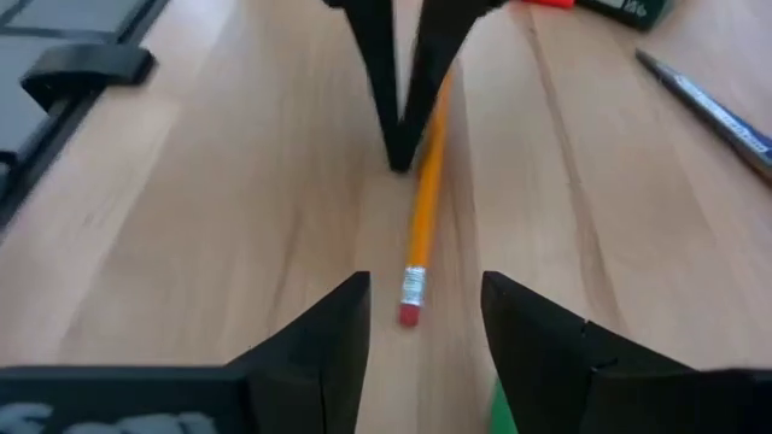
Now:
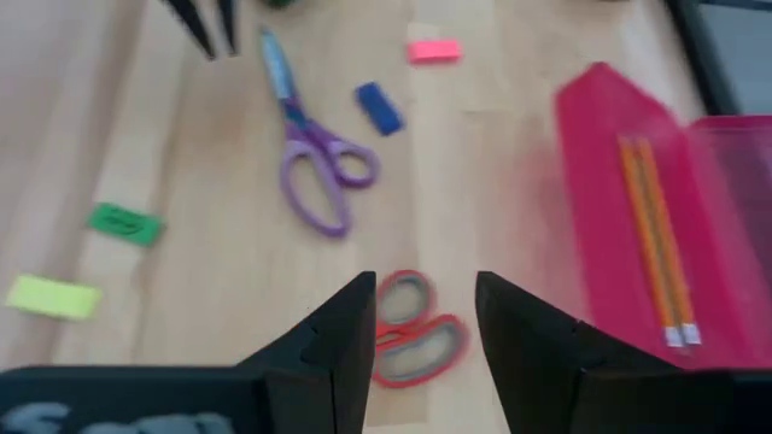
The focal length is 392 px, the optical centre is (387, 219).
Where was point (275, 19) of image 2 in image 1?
[648, 44]
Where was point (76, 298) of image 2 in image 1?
out of view
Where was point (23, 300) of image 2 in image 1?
out of view
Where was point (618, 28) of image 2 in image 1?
out of view
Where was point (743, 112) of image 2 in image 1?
out of view
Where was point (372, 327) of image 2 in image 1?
on the gripper
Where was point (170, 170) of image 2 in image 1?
[613, 289]
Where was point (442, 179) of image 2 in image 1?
out of view
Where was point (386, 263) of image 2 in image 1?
out of view
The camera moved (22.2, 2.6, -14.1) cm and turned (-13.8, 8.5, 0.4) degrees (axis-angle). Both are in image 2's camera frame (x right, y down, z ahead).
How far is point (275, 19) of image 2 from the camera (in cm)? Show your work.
In image 1: (648, 44)
Lens distortion: small
Corrected for the turn = (648, 44) rotated by (13.8, -8.5, -0.4) degrees = (600, -64)
Parallax in x = 600 − 275 = 325 px
Pixels from centre = 600 − 387 = 213 px
Depth = (focal length × move right − pixels from centre × move ahead) / parallax = (392 × 22.2 − 213 × (-14.1)) / 325 = (8702.4 − (-3003.3)) / 325 = 11705.7 / 325 = 36.0 cm
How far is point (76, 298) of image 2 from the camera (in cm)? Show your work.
In image 1: out of view, so can't triangulate
Depth ≈ 24.7 cm
